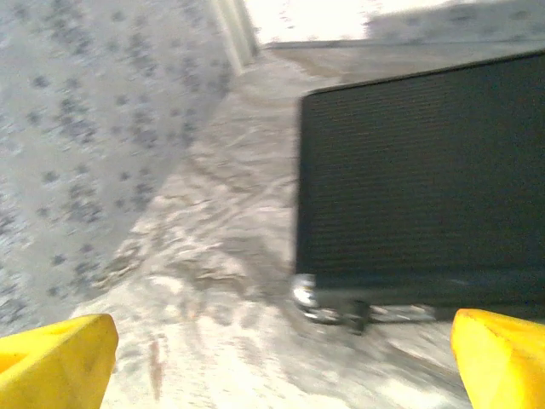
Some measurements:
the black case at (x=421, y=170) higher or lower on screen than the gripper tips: Higher.
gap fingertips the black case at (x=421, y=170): 176 mm.
